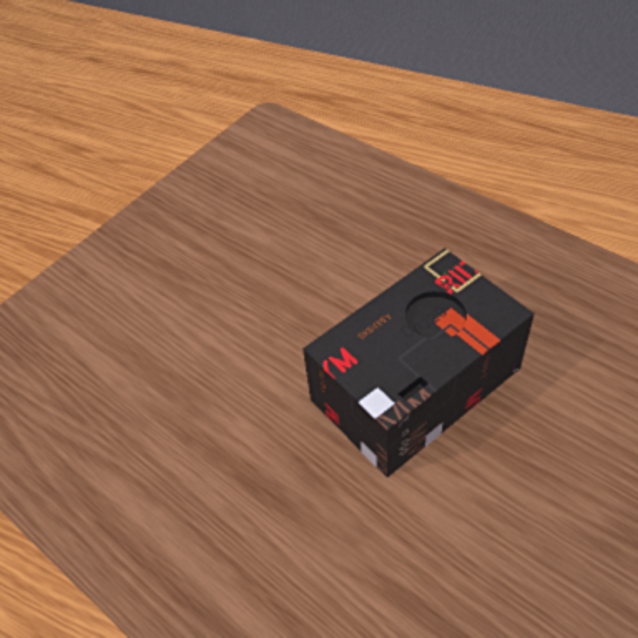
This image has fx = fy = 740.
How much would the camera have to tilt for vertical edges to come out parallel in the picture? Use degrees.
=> 52°
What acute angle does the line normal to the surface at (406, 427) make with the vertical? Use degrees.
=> 90°
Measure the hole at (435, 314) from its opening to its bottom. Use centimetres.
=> 0.6 cm
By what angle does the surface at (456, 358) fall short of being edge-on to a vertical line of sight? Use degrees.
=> 90°
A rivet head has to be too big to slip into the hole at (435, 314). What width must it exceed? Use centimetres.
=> 3.8 cm
